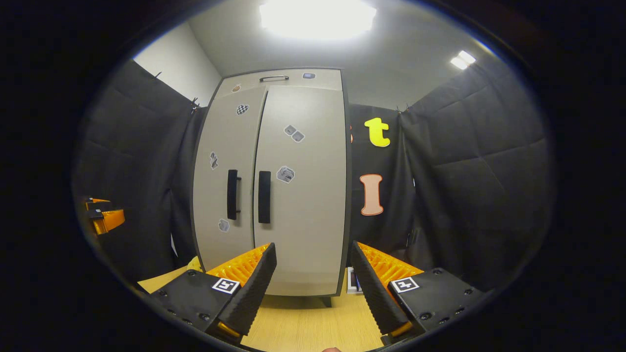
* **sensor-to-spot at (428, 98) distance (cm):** 68.9
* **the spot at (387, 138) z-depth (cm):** 108.1
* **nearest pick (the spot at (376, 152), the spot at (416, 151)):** spot at (416, 151)
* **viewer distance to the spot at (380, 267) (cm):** 9.1
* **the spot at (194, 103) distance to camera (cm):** 94.0
